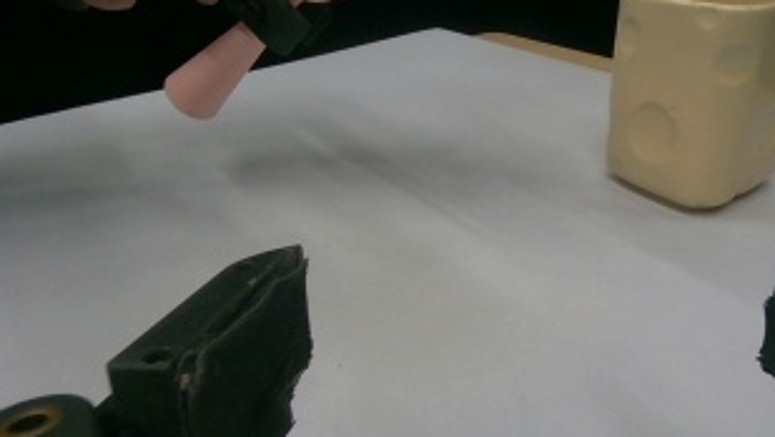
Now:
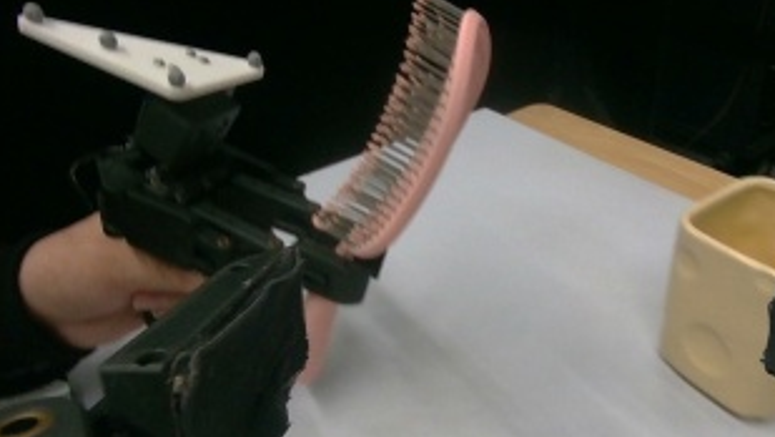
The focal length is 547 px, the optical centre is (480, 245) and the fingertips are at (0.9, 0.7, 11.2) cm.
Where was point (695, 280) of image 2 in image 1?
[638, 52]
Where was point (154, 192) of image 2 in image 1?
out of view
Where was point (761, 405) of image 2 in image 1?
[710, 188]
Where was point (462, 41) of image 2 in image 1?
out of view
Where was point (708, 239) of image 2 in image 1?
out of view
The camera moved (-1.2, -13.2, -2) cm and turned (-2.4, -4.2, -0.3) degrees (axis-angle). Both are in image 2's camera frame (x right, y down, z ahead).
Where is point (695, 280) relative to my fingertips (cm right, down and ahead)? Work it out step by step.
In image 1: (638, 52)
Lens distortion: small
Corrected for the turn = (638, 52) rotated by (2.4, 4.2, 0.3) degrees = (687, 22)
Shift in y = 22 - 280 = -258 px
Pixels from centre = 22 - 245 = -223 px
Depth = (focal length * move down - pixels from centre * move ahead) / shift = (547 * (-13.2) - (-223) * (-2)) / (-258) = (-7220.4 - 446) / (-258) = -7666.4 / (-258) = 29.7 cm
Right of the camera = (x - centre x) * depth / focal length = (695 - 480) * 29.7 / 547 = 11.7 cm
Down from the camera = (y - centre y) * depth / focal length = (280 - 245) * 29.7 / 547 = 1.9 cm
Offset = (right, down, depth) - fingertips = (11.7, 1.9, 29.7) - (0.9, 0.7, 11.2) = (10.8, 1.2, 18.5) cm
Between the fingers? no
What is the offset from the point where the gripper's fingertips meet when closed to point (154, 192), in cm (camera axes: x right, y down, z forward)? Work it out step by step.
In image 1: out of view, so can't triangulate
Depth: about 24.5 cm
Right of the camera = (x - centre x) * depth / focal length = (154 - 480) * 24.5 / 547 = -14.6 cm
Down from the camera = (y - centre y) * depth / focal length = (192 - 245) * 24.5 / 547 = -2.4 cm
Offset = (right, down, depth) - fingertips = (-14.6, -2.4, 24.5) - (0.9, 0.7, 11.2) = (-15.5, -3.1, 13.3) cm
Between the fingers? no
